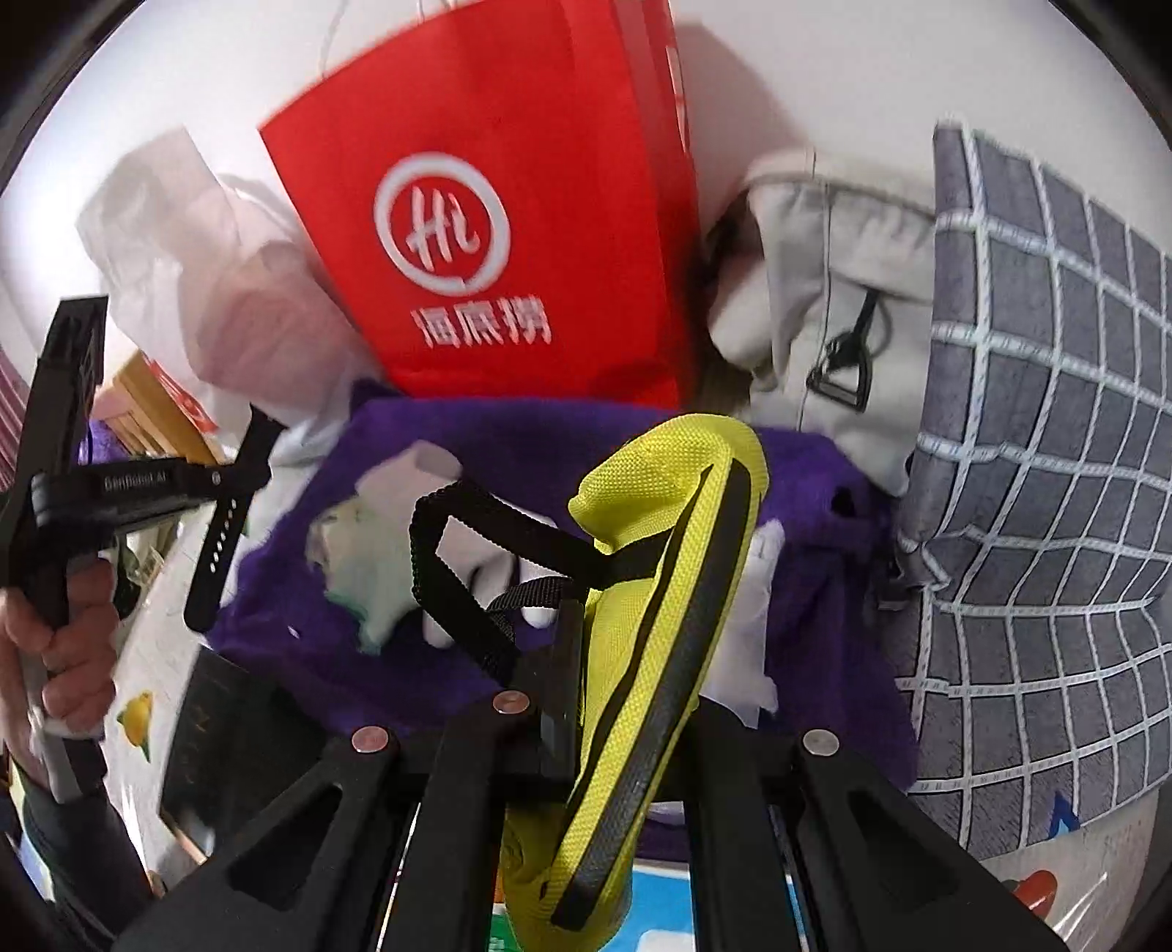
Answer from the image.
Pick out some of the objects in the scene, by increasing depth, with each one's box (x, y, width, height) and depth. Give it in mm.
1. purple cloth: [208, 392, 708, 396]; 155 mm
2. red paper bag: [262, 0, 436, 408]; 176 mm

